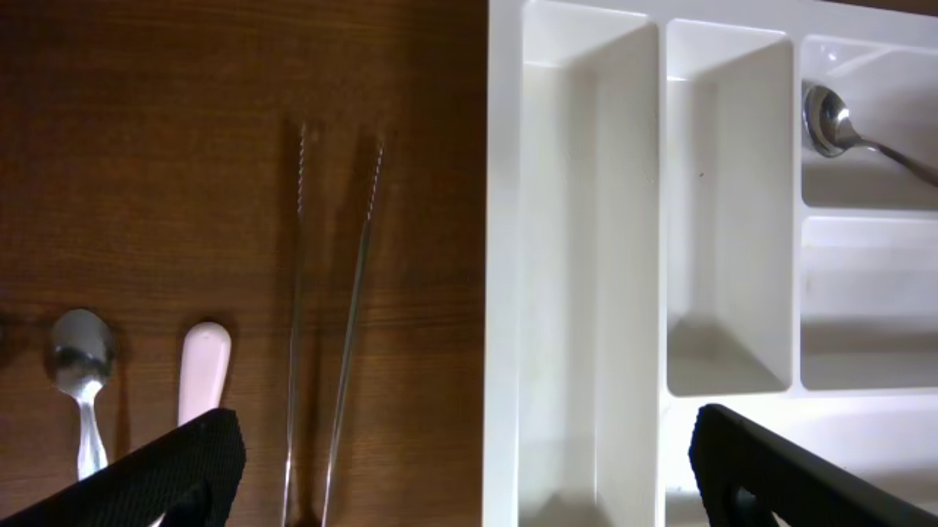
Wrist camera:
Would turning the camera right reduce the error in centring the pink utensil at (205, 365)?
no

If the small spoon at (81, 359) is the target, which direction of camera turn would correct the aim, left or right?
left

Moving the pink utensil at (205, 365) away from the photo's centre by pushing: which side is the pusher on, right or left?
right

